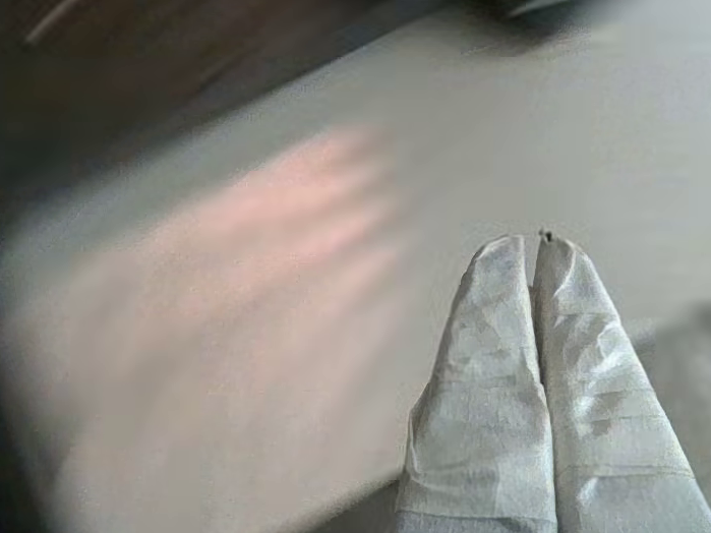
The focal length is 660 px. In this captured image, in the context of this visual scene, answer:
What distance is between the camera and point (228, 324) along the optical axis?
406mm

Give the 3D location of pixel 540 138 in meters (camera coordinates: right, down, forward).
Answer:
(0.113, -0.078, 0.392)

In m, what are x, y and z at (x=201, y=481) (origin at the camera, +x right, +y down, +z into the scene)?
(-0.088, 0.125, 0.395)

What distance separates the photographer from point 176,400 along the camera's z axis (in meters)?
0.404

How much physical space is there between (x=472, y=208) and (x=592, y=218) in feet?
0.239

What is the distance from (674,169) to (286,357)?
261 millimetres

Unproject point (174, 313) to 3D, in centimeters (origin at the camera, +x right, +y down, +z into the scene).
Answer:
(-10.5, 2.8, 41.1)

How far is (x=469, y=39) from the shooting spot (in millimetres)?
407

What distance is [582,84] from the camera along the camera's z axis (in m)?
0.392

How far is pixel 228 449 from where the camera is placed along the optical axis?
39.6cm

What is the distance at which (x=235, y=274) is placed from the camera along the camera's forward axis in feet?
1.342

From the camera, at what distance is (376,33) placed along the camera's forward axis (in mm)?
418

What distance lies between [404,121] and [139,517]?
0.280 meters

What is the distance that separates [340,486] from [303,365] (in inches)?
2.91

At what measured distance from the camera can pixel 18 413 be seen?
0.413 metres

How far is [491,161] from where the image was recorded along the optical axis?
0.395 m

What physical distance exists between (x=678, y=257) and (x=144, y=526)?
1.155 ft

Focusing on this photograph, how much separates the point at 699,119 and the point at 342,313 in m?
0.249
